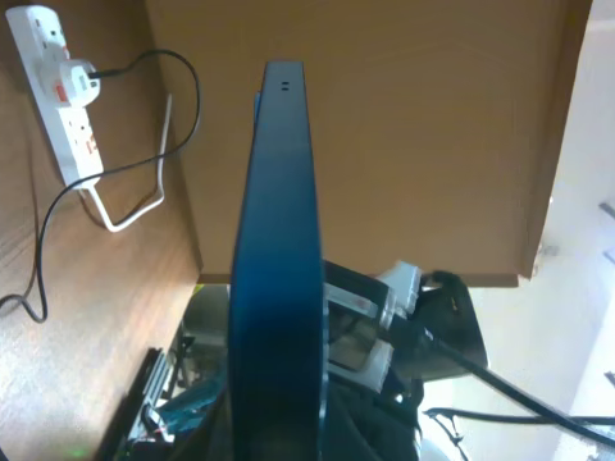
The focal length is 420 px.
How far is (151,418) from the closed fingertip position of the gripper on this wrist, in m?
0.661

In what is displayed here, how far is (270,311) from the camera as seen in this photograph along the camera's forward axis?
66 millimetres

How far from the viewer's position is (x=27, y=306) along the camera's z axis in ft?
1.423

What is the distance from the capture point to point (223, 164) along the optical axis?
0.937 meters

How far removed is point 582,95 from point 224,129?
207.4cm

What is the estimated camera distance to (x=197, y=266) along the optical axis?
1.035 m

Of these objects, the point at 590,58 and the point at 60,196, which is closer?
the point at 60,196

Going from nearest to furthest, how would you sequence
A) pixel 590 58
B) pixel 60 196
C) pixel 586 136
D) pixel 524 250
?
pixel 60 196, pixel 524 250, pixel 590 58, pixel 586 136

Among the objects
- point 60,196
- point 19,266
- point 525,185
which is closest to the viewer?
point 19,266

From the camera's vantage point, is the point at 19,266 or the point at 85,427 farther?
the point at 85,427

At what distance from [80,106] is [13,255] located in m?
0.182

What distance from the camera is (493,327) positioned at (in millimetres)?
2917

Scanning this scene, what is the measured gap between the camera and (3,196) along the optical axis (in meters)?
0.406

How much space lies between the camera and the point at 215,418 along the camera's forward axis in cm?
6.9

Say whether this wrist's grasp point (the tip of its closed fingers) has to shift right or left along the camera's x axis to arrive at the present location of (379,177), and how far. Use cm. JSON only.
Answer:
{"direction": "right", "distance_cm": 16.1}

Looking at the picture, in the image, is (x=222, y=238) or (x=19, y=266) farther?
(x=222, y=238)

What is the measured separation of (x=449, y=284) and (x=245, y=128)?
0.697 m

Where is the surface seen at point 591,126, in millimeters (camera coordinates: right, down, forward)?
(1488, -549, 2234)

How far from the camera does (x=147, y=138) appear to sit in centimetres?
76.0

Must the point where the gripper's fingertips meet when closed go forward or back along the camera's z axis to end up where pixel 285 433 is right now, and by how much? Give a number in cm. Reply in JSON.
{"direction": "back", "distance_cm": 2.7}

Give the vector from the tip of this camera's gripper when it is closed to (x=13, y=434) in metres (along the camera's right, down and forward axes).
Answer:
(-0.294, 0.174, 0.310)

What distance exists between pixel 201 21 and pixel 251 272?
0.854 m

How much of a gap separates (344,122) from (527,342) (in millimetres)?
2775

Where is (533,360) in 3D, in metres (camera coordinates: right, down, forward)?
(1.630, 0.940, 3.058)

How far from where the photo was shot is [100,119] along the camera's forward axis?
599 millimetres

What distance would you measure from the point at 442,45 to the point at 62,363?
0.805m

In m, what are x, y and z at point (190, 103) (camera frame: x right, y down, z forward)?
(-0.250, -0.271, 0.873)
